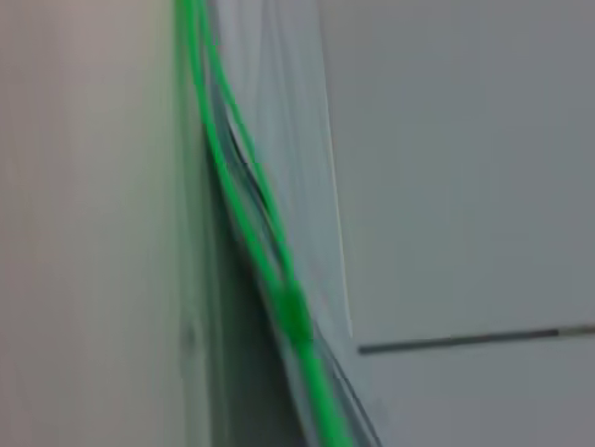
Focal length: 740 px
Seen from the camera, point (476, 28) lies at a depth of 20.7 in.
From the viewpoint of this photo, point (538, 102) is 19.5 in away.
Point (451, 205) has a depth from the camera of 19.1 in.
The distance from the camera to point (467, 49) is 20.5 in.
